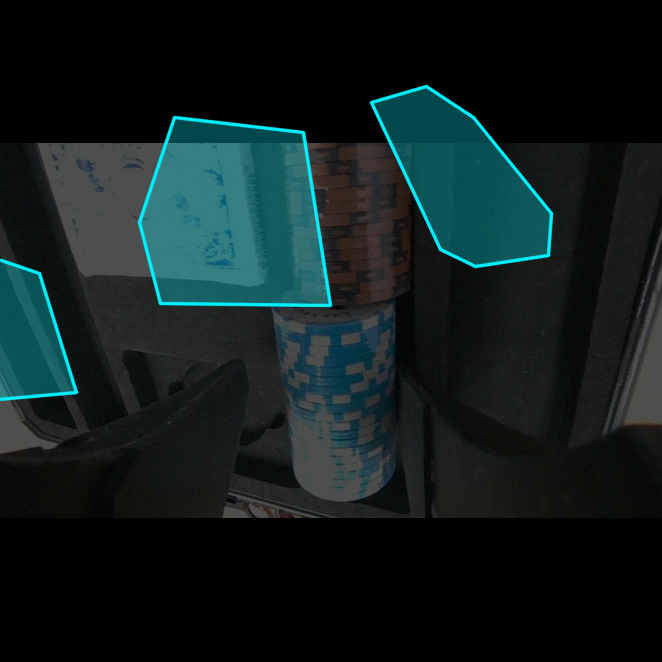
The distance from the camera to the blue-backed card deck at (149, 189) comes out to fourteen centimetres.
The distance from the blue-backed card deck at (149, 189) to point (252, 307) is six centimetres.
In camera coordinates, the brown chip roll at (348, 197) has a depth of ten centimetres.
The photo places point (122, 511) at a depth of seven centimetres.
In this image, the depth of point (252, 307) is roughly fifteen centimetres.
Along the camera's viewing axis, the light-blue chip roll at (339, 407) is twelve centimetres out.
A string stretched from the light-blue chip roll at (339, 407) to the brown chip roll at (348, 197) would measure six centimetres.
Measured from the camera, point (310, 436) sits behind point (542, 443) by five centimetres.
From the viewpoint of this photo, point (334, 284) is eleven centimetres away.
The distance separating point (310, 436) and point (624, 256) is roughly eleven centimetres.
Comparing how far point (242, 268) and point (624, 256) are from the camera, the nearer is point (624, 256).
